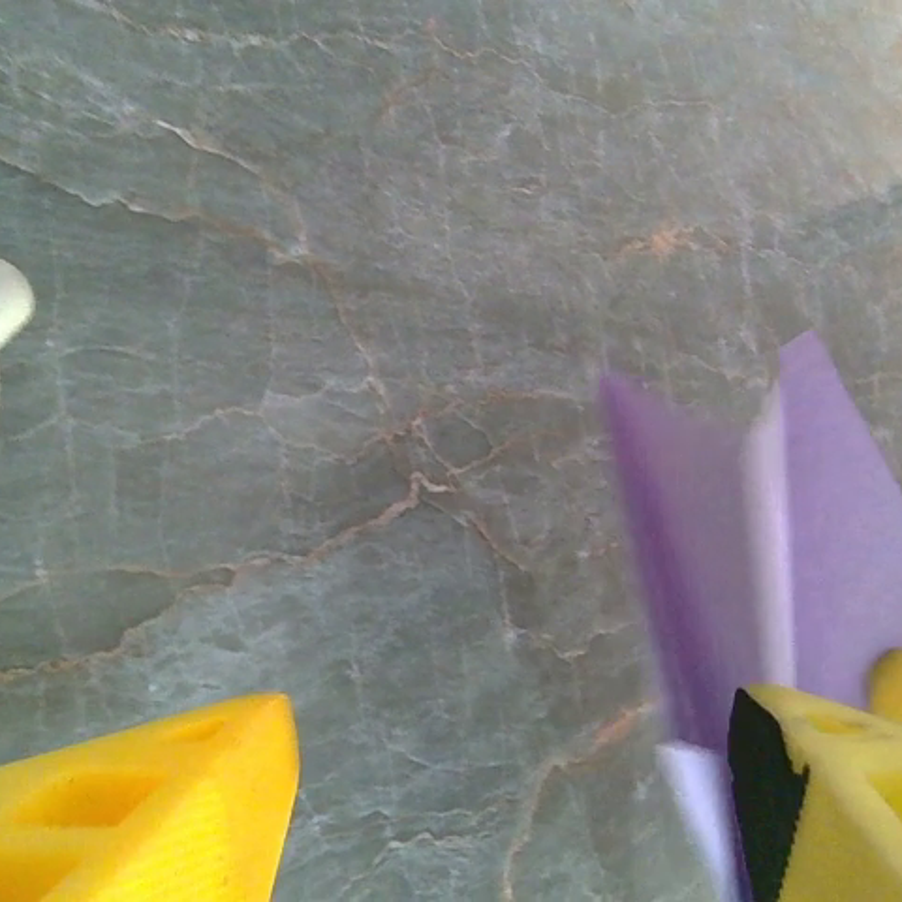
- Teleop check — nudging the hand 20 cm forward, would it still be short of the paper at [840, 577]? Yes or no?
= no
- Is the gripper currently to the right of the paper at [840, 577], so that it must move left? Yes or no?
= no
